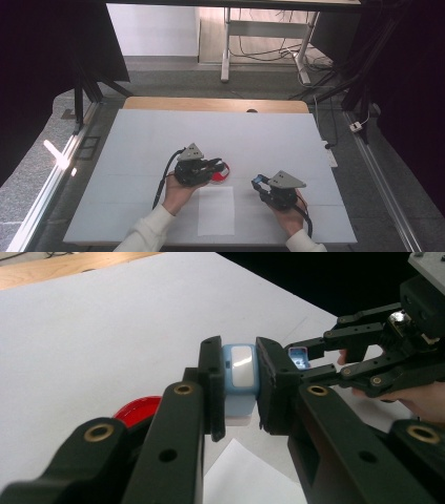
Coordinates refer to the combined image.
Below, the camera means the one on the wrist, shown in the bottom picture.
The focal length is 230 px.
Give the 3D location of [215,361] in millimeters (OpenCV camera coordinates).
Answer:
(-3, -7, 92)

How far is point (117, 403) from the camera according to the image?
212 millimetres

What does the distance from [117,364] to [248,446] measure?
159 millimetres

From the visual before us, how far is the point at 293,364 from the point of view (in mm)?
88

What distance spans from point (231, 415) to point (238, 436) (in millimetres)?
111

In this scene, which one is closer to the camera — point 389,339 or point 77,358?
point 389,339

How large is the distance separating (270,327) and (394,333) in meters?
0.18

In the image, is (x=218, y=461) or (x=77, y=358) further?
(x=77, y=358)

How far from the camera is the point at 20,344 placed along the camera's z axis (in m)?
0.23

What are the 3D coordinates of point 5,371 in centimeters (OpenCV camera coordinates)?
(-19.9, -0.6, 20.8)

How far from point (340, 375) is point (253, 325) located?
7.16 inches

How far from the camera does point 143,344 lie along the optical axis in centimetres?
26.8

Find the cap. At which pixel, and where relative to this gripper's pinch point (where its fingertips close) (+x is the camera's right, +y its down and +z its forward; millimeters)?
(298, 356), offset (66, -16, 105)

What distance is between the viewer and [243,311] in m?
0.37

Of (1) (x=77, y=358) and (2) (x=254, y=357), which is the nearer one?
(2) (x=254, y=357)

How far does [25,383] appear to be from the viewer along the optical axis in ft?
0.67

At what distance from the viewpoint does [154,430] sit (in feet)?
0.20

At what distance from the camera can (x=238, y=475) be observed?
0.636 feet
